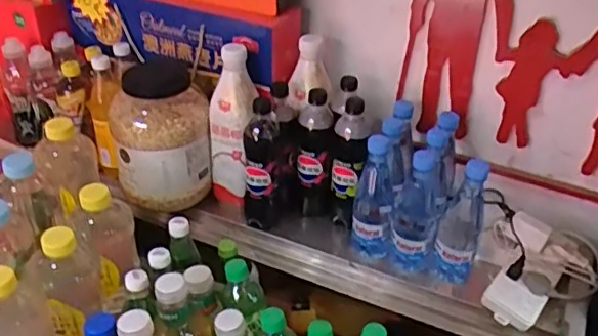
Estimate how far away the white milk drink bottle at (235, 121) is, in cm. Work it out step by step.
Opposite edges: (241, 44), (220, 200)
Real size ~ 26.6 cm
Size in the image = sqrt((241 - 220)**2 + (200 - 44)**2) = 157 px
Focal length ~ 620 px
Depth = focal length * real size / size in the image = 620 * 26.6 / 157 = 105.0 cm
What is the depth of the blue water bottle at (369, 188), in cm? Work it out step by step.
Opposite edges: (379, 134), (369, 257)
Real size ~ 20.0 cm
Size in the image = sqrt((379 - 369)**2 + (257 - 134)**2) = 123 px
Depth = focal length * real size / size in the image = 620 * 20.0 / 123 = 100.8 cm
